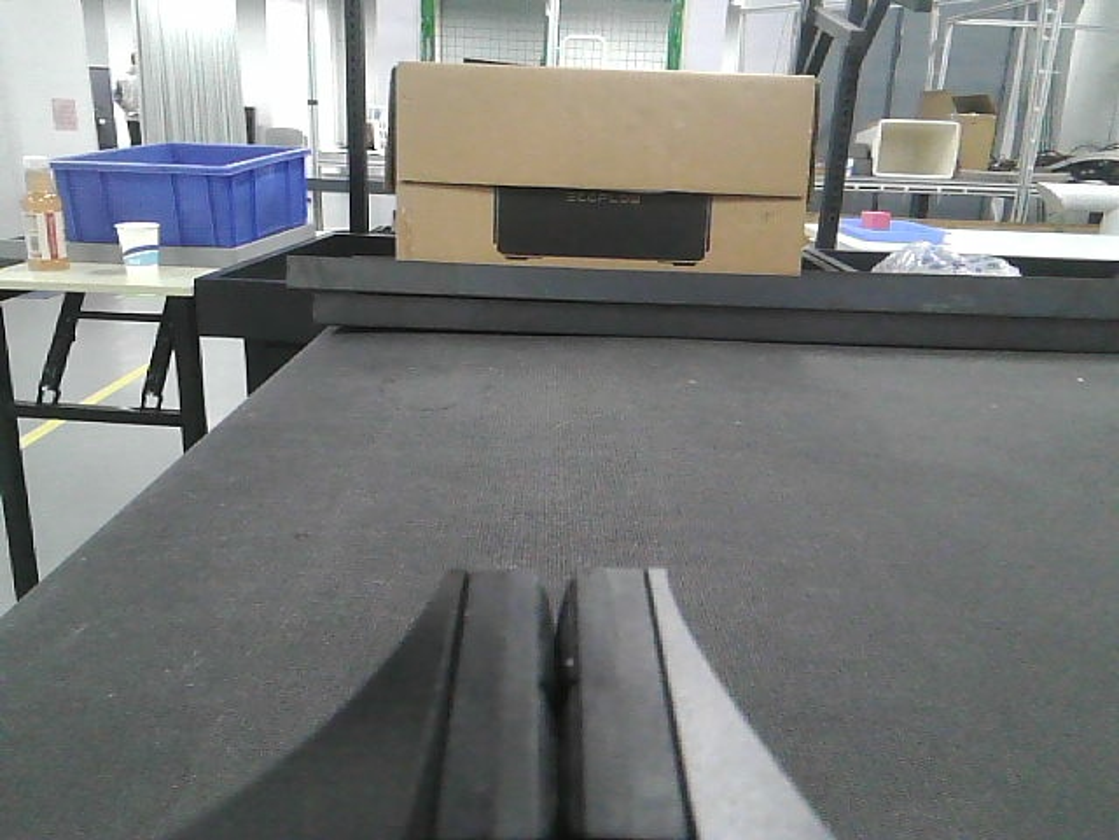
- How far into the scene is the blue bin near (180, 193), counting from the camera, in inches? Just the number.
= 56.5
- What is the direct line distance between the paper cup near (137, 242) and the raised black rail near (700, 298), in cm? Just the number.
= 92.7
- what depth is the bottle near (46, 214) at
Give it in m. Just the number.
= 1.407
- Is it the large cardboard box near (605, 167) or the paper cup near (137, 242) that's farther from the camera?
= paper cup
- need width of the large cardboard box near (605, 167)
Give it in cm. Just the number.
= 20.6
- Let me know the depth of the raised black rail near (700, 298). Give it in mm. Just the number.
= 939
